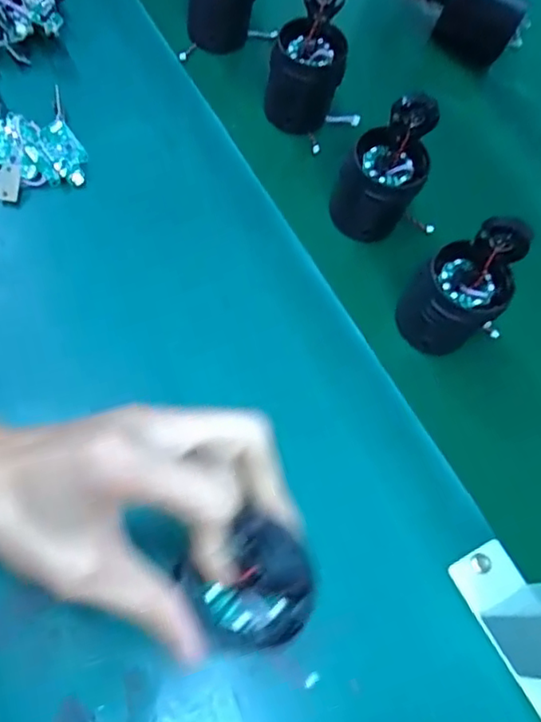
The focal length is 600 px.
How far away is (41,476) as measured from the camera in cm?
21.9

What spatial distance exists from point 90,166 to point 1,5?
15.6 centimetres

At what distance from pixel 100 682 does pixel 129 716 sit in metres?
0.02

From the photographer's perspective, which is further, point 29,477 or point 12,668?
point 12,668

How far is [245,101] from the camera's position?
50.8 cm

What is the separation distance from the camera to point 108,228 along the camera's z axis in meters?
0.43

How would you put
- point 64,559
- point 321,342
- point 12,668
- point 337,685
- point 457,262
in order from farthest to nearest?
1. point 321,342
2. point 457,262
3. point 337,685
4. point 12,668
5. point 64,559

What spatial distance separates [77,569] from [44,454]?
0.04m

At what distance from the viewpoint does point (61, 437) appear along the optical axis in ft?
0.74

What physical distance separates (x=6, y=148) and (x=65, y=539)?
12.52 inches

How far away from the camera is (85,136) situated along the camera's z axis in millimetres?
433

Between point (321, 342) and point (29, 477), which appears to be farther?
point (321, 342)

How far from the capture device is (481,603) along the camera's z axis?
37.0 centimetres

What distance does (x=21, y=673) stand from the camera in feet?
1.02

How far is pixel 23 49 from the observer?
0.47m

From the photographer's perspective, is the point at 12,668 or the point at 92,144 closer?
the point at 12,668

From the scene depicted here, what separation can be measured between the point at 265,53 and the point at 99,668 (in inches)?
18.40

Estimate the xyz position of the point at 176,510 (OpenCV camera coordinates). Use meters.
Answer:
(-0.035, 0.054, 0.214)

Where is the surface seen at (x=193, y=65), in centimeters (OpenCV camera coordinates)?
(-6.9, -25.9, 51.9)

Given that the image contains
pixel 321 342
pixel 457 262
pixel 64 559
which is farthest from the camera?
pixel 321 342

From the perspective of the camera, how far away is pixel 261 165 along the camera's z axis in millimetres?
526

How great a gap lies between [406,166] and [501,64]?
256 millimetres

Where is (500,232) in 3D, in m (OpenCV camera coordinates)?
(0.131, -0.074, 0.361)
